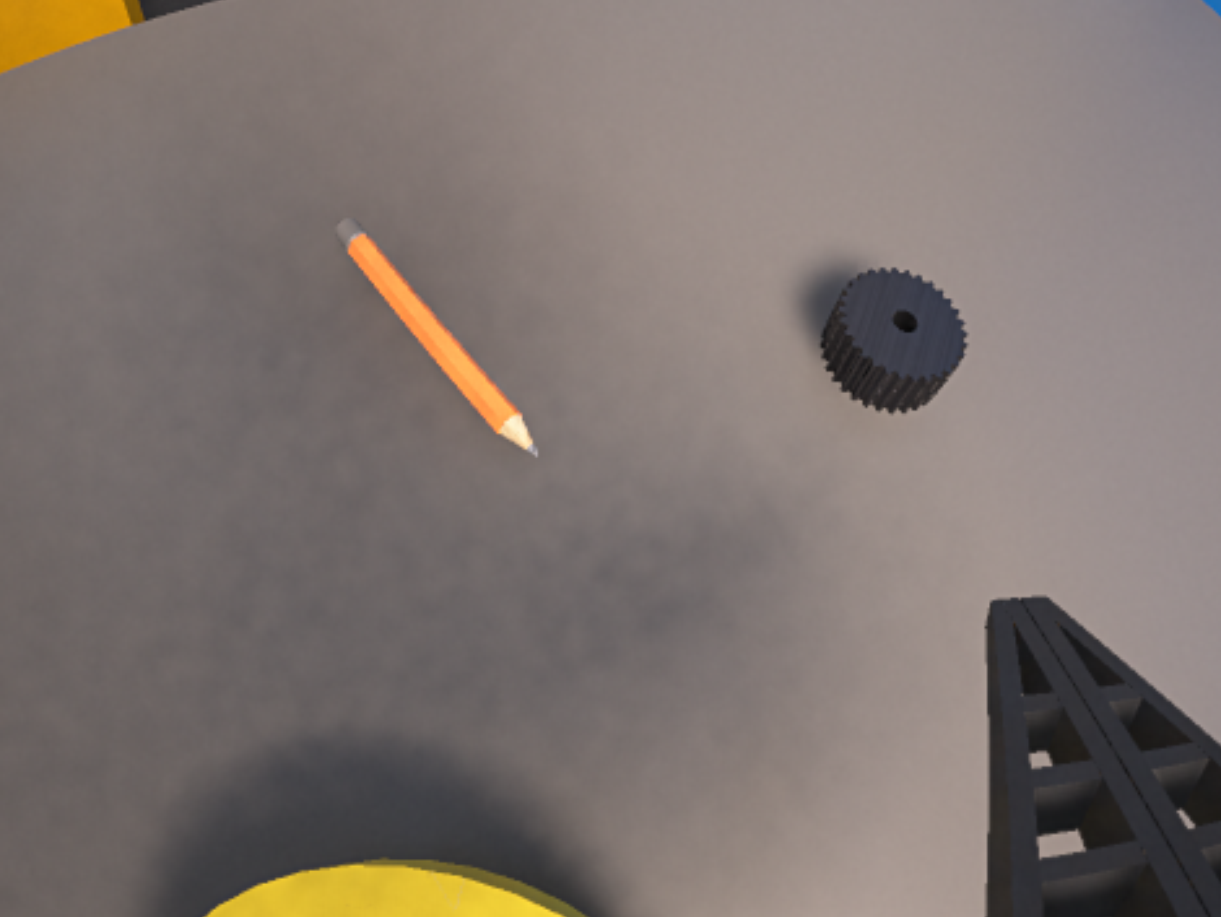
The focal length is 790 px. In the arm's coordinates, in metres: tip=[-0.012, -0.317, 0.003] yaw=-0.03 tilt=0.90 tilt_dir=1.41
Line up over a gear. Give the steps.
Gear: pixel (889, 354)
Where the gripper would land if lowered vertically: (863, 689)
Offset right in the picture ~ 0.008 m
Offset up in the picture ~ 0.081 m
Picture right, in the arm's axes = (cos(yaw), sin(yaw)) = (cos(-0.03), sin(-0.03)) = (1.000, -0.030)
Picture up, in the arm's axes = (-sin(yaw), cos(yaw)) = (0.030, 1.000)
Move = offset right * picture right + offset up * picture up = 0.008 * (1.000, -0.030) + 0.081 * (0.030, 1.000) = (0.010, 0.081) m
New position = tip + move = (-0.012, -0.317) + (0.010, 0.081) = (-0.002, -0.236) m
Distance to move = sqrt(0.010**2 + 0.081**2) = 0.082 m
Lined up before moving (within 0.02 m)? 0.082 >= 0.02, so no
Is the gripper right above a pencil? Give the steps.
Pencil: pixel (435, 336)
Where the gripper would land if lowered vertically: (863, 689)
Offset right in the picture ~ -0.107 m
Offset up in the picture ~ 0.081 m
Picture right, in the arm's axes = (cos(yaw), sin(yaw)) = (cos(-0.03), sin(-0.03)) = (1.000, -0.030)
Picture up, in the arm's axes = (-sin(yaw), cos(yaw)) = (0.030, 1.000)
Move = offset right * picture right + offset up * picture up = -0.107 * (1.000, -0.030) + 0.081 * (0.030, 1.000) = (-0.105, 0.084) m
New position = tip + move = (-0.012, -0.317) + (-0.105, 0.084) = (-0.117, -0.233) m
Distance to move = sqrt((-0.105)**2 + 0.084**2) = 0.134 m
Lined up (within 0.02 m)? 0.134 >= 0.02, so no
